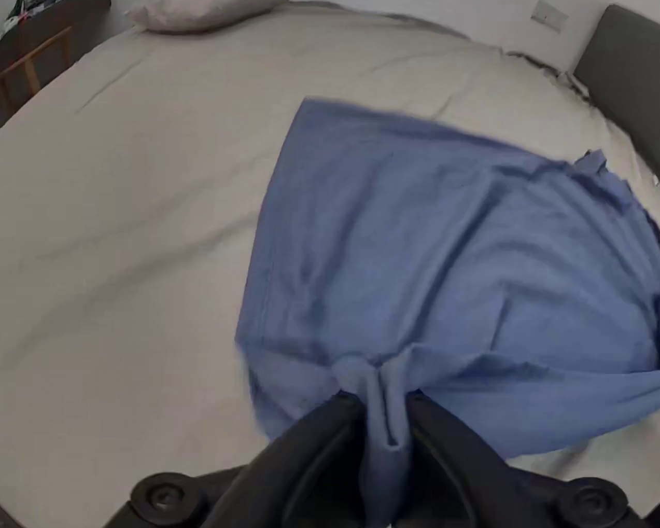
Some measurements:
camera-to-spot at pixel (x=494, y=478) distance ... 4.8 cm.
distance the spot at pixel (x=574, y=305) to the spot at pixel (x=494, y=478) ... 28.6 cm.
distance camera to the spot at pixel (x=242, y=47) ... 53.9 cm.
